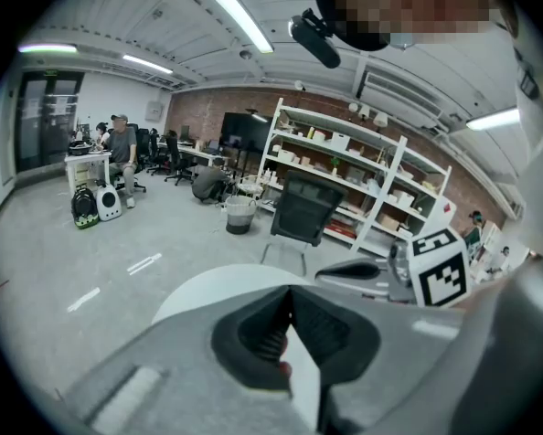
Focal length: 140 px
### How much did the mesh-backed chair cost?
The photo can't tell me what the chair cost.

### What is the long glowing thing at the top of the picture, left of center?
A ceiling light.

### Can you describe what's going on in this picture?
A wide-angle view from a gripper shows a workshop-like office with people around the room, desks, chairs and shelving along a brick wall.

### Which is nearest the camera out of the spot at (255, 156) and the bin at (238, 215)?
bin at (238, 215)

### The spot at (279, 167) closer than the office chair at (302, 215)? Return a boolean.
False

